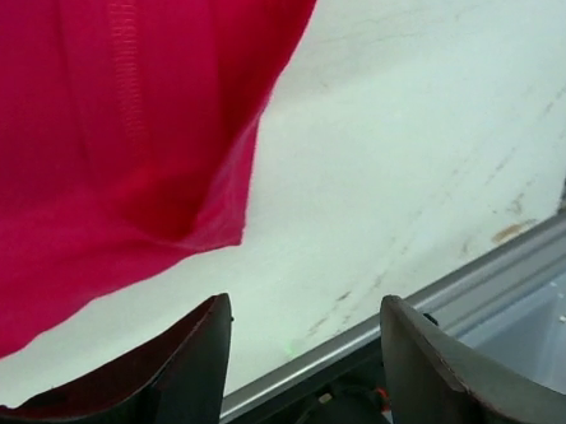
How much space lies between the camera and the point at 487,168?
1.021ft

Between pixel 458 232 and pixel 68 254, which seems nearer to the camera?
pixel 68 254

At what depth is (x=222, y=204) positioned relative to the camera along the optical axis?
0.696 ft

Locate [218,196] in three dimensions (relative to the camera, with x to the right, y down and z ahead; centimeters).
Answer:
(-2.6, -0.6, 20.9)

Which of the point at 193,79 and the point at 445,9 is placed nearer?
the point at 193,79

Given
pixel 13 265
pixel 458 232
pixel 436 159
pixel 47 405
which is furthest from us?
pixel 458 232

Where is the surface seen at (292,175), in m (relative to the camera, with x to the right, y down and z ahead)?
(0.005, -0.017, 0.240)

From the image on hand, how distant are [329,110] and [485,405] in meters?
0.18

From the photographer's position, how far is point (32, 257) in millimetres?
193

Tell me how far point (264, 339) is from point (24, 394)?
122mm

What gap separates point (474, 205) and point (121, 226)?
226 mm

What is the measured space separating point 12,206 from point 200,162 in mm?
70

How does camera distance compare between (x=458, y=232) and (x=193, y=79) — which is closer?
(x=193, y=79)

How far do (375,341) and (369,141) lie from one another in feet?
0.48

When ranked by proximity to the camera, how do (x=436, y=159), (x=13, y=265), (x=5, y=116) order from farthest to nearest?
1. (x=436, y=159)
2. (x=13, y=265)
3. (x=5, y=116)

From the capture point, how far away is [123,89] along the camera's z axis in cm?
18.3

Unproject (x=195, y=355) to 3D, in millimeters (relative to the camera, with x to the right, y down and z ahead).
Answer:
(-18, 30, 102)

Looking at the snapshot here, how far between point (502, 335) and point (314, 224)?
0.863ft

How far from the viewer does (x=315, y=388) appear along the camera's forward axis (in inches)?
12.35

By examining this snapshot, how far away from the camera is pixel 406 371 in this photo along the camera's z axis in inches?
4.33

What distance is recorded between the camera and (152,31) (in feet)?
0.59

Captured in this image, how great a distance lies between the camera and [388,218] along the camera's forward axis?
0.942 feet

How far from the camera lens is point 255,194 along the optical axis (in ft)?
0.77
